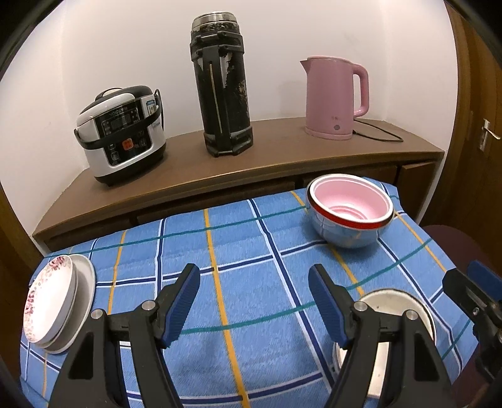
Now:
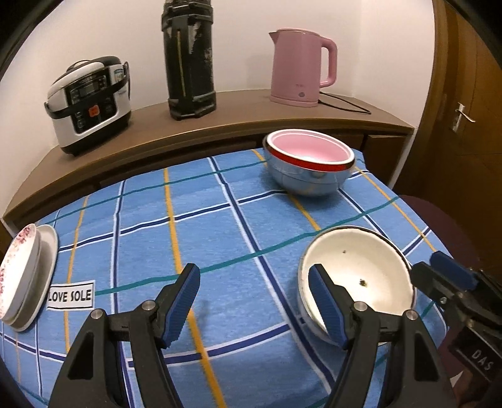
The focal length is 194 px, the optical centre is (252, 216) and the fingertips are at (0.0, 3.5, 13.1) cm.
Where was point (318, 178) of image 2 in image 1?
[358, 233]
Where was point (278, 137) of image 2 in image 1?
[319, 186]
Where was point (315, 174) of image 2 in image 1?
[356, 230]
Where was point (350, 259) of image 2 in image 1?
[381, 310]
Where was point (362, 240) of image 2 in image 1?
[395, 299]
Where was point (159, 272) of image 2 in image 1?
[204, 323]
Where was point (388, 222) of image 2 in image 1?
[420, 269]
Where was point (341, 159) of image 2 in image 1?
[381, 212]
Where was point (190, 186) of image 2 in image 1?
[232, 234]
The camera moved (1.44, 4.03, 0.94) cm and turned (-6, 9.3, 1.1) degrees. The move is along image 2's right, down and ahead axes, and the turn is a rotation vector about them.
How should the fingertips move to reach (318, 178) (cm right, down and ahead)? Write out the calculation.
In image 1: (358, 233)
Lens distortion: too large to triangulate
Estimated depth ≈ 20.2 cm
Right of the camera ≈ 7.2 cm
Down from the camera ≈ -4.2 cm
Offset = (right, down, depth) - fingertips = (7.2, -4.2, 20.2) - (0.0, 3.5, 13.1) = (7.2, -7.7, 7.1) cm
Would the fingertips close on that exact spot? no
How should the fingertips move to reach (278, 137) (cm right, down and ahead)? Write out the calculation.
In image 1: (319, 186)
Lens distortion: too large to triangulate
Estimated depth ≈ 25.9 cm
Right of the camera ≈ 3.6 cm
Down from the camera ≈ -11.2 cm
Offset = (right, down, depth) - fingertips = (3.6, -11.2, 25.9) - (0.0, 3.5, 13.1) = (3.6, -14.7, 12.8) cm
Would the fingertips close on that exact spot? no
